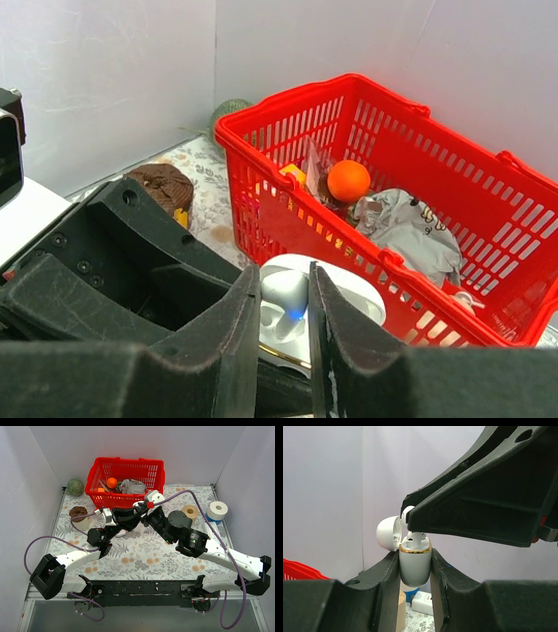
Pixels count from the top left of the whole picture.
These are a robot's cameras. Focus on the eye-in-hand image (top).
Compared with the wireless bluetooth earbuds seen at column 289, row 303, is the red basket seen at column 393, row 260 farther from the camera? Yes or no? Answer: Yes.
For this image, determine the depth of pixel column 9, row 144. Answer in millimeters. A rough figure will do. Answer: It's 150 mm away.
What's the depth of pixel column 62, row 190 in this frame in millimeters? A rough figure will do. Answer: Close to 783 mm.
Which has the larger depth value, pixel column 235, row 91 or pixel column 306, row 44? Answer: Farther: pixel column 235, row 91
